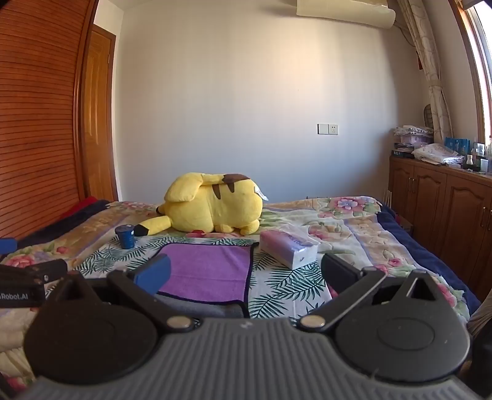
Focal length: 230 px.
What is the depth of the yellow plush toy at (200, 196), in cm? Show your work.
Actual size: about 21.0 cm
Edge pixels: (200, 173), (201, 230)
Apparent size = sqrt((201 - 200)^2 + (230 - 173)^2) = 57 px
Depth = focal length * actual size / apparent size = 230 * 21.0 / 57 = 84.7 cm
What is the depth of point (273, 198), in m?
1.827
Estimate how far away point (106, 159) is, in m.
1.717
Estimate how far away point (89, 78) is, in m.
1.339
